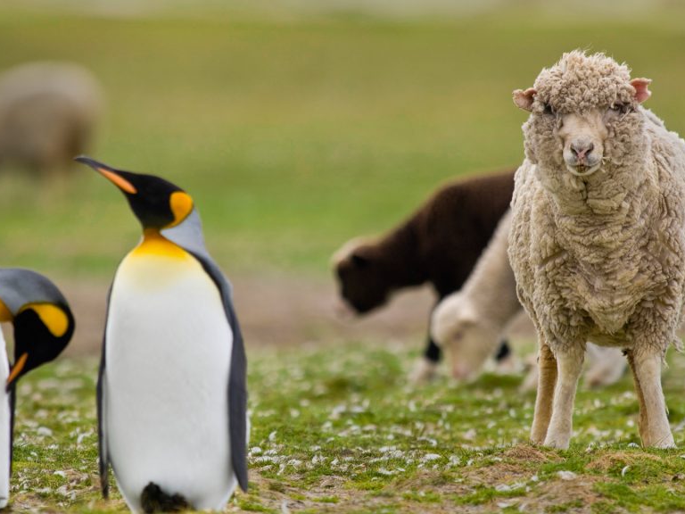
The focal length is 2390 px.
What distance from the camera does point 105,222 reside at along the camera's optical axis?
64.6 meters

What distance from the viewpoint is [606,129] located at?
49.7 ft

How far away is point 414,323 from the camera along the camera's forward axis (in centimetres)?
4156

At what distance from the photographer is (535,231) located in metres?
16.4

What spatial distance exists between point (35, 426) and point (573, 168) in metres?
7.52

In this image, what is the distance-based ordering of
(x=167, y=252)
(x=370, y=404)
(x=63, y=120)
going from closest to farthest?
(x=167, y=252)
(x=370, y=404)
(x=63, y=120)

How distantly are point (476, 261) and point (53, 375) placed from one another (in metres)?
5.21

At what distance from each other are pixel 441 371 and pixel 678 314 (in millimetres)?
12975

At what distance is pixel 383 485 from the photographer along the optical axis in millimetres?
15647

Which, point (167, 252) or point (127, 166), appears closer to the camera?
point (167, 252)

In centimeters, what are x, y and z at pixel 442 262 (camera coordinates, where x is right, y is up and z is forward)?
(120, -7, 2858)

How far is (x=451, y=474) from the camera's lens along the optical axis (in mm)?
15435

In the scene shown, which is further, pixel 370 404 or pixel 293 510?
pixel 370 404

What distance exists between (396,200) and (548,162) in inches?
2145

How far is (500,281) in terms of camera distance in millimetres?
26046

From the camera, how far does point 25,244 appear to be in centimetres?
5664

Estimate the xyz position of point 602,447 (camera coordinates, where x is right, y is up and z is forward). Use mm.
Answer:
(1796, -1315, 16546)

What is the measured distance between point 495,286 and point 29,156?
45.3 m

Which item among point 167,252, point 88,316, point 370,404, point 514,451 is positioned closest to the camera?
point 167,252

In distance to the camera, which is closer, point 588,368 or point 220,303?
point 220,303

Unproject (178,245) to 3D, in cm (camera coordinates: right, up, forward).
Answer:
(-94, 6, 1365)

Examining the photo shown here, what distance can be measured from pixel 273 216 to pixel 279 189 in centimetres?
856

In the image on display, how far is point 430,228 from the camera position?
2844 cm
